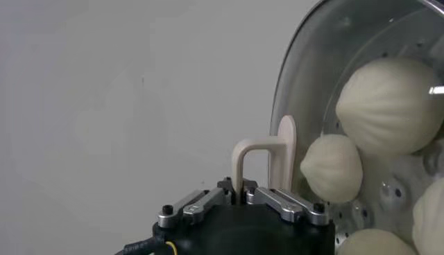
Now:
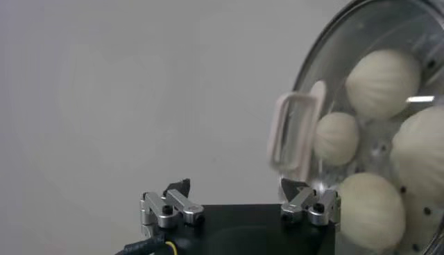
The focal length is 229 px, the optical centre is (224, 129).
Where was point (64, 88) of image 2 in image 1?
[22, 129]
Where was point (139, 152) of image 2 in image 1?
[118, 187]
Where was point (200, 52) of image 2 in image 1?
[168, 65]
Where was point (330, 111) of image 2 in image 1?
[322, 133]
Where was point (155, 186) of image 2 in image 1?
[141, 221]
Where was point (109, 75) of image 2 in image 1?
[70, 107]
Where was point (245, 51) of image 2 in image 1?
[220, 56]
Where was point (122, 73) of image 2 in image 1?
[85, 103]
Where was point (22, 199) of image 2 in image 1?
out of view
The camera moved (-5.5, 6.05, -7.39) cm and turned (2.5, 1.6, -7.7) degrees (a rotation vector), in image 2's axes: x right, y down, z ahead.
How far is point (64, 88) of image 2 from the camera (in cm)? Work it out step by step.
Same point in image 1: (22, 129)
Lens distortion: small
Without the rotation = (22, 129) rotated by (-2.5, -1.6, 7.7) degrees = (12, 111)
Parallax in x = 12 - 64 = -52 px
Pixels from centre = 12 - 224 = -212 px
Depth = (focal length × move right - pixels from centre × move ahead) / parallax = (229 × (-5.5) - (-212) × (-7.39)) / (-52) = (-1259.5 - 1566.68) / (-52) = -2826.18 / (-52) = 54.3 cm
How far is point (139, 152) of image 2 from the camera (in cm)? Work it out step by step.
Same point in image 1: (118, 187)
Lens distortion: small
Without the rotation = (118, 187) rotated by (-2.5, -1.6, 7.7) degrees = (101, 183)
Parallax in x = 101 - 139 = -38 px
Pixels from centre = 101 - 224 = -123 px
Depth = (focal length × move right - pixels from centre × move ahead) / parallax = (229 × (-5.5) - (-123) × (-7.39)) / (-38) = (-1259.5 - 908.97) / (-38) = -2168.47 / (-38) = 57.1 cm
